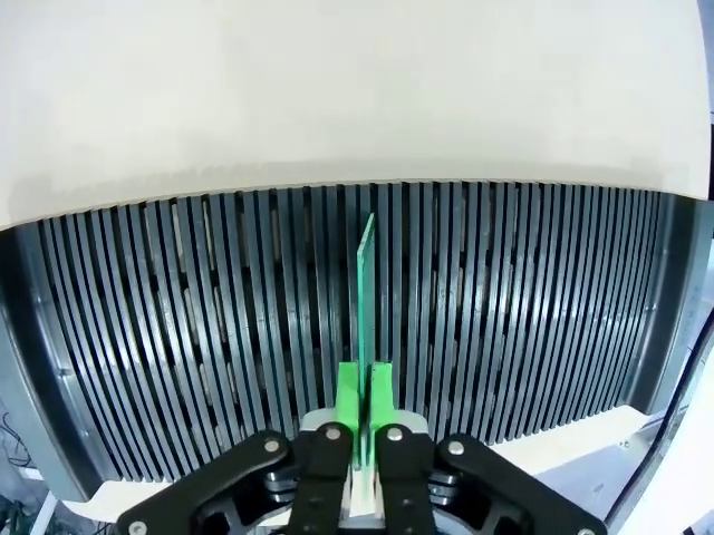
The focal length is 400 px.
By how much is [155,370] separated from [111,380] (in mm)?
31

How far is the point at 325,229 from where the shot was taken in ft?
0.63

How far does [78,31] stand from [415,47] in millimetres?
188

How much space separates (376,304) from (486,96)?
13.3 centimetres

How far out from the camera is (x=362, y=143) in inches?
7.90

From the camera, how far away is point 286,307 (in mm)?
200

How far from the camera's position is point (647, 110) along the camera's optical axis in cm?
22.0

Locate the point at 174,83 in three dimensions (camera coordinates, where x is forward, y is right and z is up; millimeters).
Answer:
(173, -93, 100)

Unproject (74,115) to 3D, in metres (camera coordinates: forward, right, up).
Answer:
(0.165, -0.153, 0.088)

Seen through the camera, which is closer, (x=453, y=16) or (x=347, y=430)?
(x=347, y=430)

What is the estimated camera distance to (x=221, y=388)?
0.687ft

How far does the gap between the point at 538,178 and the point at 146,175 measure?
225 millimetres

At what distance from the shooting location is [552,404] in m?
0.25

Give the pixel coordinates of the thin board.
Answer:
[365, 260]

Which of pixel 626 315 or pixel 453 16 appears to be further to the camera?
pixel 626 315

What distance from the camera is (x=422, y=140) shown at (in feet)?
0.68

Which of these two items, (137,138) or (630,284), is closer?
(137,138)

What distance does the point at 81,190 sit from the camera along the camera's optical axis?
17.9 cm
